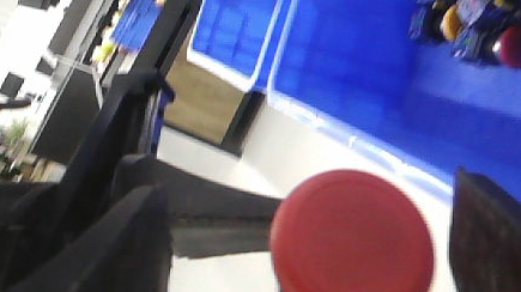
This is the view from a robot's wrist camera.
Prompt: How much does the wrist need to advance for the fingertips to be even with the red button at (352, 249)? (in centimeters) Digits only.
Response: 1.2

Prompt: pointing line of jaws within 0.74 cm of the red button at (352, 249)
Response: No.

